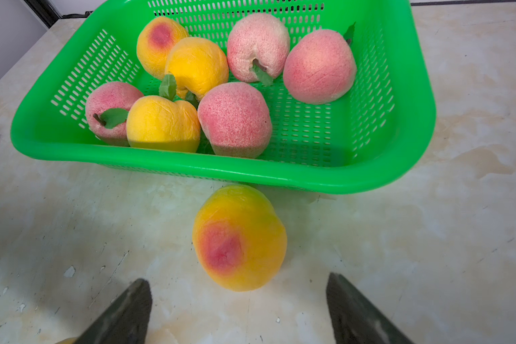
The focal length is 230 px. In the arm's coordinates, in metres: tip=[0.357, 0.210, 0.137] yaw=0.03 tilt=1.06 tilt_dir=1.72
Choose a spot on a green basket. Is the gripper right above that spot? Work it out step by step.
Green basket: pixel (345, 146)
Where the gripper would land: (269, 306)
Offset right in the image ≈ 0.092 m
Offset up in the image ≈ 0.138 m
Image right, in the arm's axes = (cos(yaw), sin(yaw)) = (cos(0.03), sin(0.03)) = (1.000, 0.030)
Image up, in the arm's axes = (-sin(yaw), cos(yaw)) = (-0.030, 1.000)
Move = offset right · image right + offset up · image up = 0.092 · (1.000, 0.030) + 0.138 · (-0.030, 1.000) = (0.088, 0.141) m
New position = tip + move = (0.357, 0.210) + (0.088, 0.141) = (0.445, 0.351) m
Distance to move = √(0.088² + 0.141²) = 0.166 m
Lined up (within 0.02 m)? 0.166 ≥ 0.02, so no
